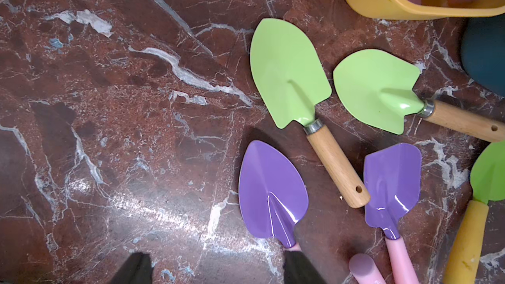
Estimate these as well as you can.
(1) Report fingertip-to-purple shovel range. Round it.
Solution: about 18 centimetres
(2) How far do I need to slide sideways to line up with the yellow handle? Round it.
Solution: 28 centimetres right
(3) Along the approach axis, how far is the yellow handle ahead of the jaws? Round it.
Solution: about 14 centimetres
